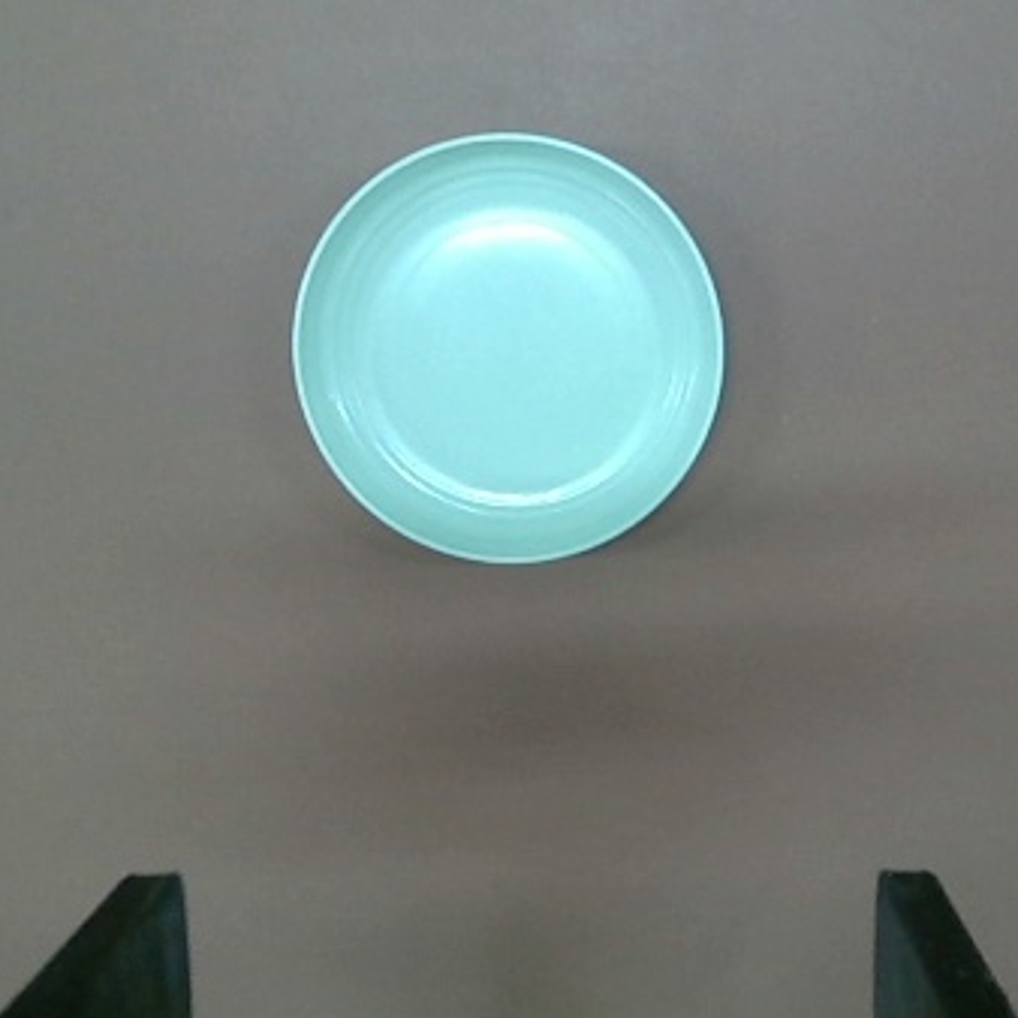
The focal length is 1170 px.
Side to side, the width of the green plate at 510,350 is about 8 inches.
